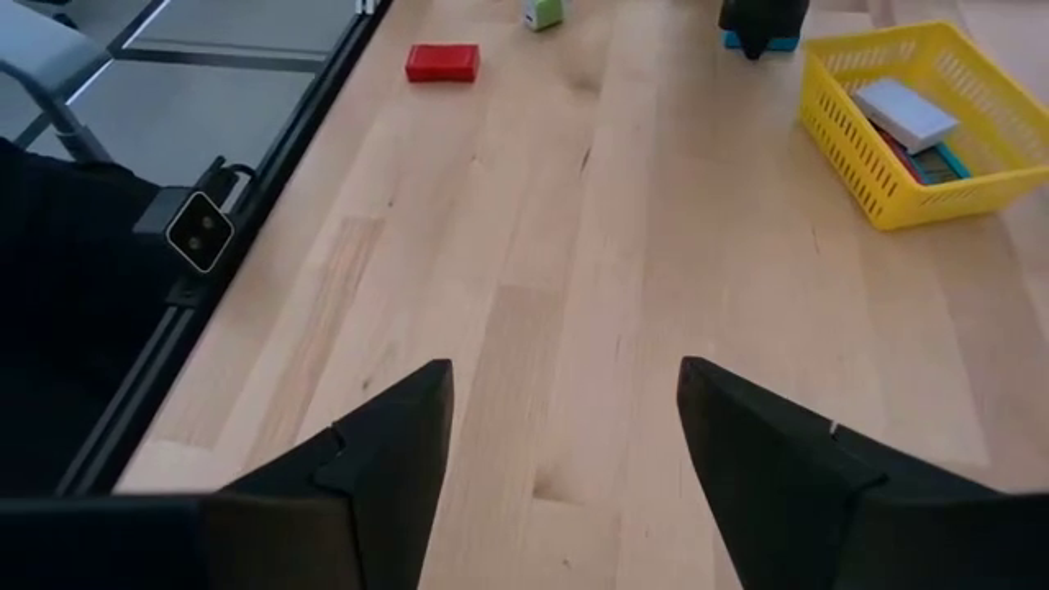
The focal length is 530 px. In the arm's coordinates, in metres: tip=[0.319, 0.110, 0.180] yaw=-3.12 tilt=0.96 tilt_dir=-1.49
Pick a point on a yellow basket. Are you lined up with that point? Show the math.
Yellow basket: pixel (918, 122)
Spot straight below the gripper: (573, 543)
Error right in the image ≈ 0.254 m
Error up in the image ≈ 0.262 m
Image right, in the arm's axes = (cos(yaw), sin(yaw)) = (cos(-3.12), sin(-3.12)) = (-1.000, -0.022)
Image up, in the arm's axes = (-sin(yaw), cos(yaw)) = (0.022, -1.000)
Move = error right × image right + error up × image up = 0.254 × (-1.000, -0.022) + 0.262 × (0.022, -1.000) = (-0.248, -0.268) m
New position = tip + move = (0.319, 0.110) + (-0.248, -0.268) = (0.071, -0.158) m
Distance to move = √((-0.248)² + (-0.268)²) = 0.365 m
Lined up (within 0.02 m)? 0.365 ≥ 0.02, so no
